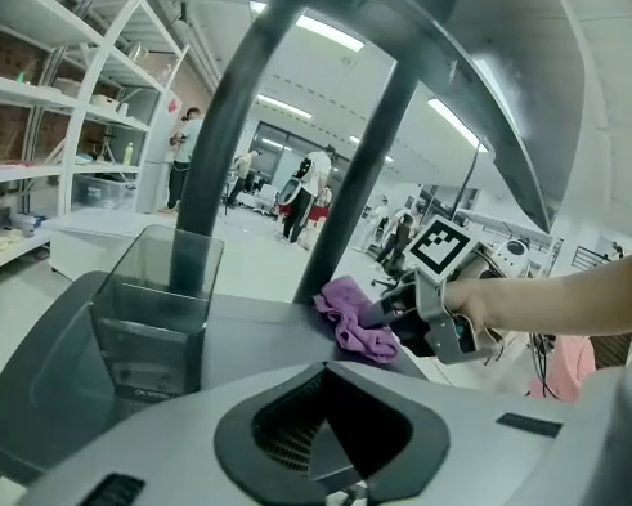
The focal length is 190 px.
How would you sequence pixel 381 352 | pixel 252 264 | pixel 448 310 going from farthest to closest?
pixel 252 264 > pixel 381 352 > pixel 448 310

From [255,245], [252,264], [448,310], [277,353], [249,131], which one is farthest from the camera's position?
[249,131]

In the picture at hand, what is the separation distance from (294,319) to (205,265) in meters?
0.155

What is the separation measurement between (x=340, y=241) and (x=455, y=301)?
18.6 centimetres

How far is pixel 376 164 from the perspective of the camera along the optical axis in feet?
0.909

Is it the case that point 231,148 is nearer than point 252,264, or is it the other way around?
point 231,148

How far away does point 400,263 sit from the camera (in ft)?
7.950

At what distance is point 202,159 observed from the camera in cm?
20.1

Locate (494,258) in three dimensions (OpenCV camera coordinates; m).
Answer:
(0.198, 0.002, 0.171)

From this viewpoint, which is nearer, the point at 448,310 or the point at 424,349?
the point at 448,310

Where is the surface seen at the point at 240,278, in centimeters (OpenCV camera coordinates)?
(-64.9, 21.4, 159.2)

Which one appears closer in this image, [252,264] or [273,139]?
[252,264]

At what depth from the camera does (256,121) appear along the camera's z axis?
4.670 meters

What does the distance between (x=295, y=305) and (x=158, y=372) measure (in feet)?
0.741

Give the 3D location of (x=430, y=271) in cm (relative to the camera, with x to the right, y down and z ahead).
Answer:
(12.1, 1.8, 18.7)

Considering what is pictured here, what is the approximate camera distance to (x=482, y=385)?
1174 mm

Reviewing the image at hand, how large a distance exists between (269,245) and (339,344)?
2.714m

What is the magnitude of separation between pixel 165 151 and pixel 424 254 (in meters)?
3.070

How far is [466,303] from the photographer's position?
0.173 meters

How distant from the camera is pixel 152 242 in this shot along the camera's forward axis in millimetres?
139

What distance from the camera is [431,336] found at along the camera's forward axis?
0.184 metres

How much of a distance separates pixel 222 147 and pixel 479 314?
1.116ft

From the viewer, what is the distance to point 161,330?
0.085 metres
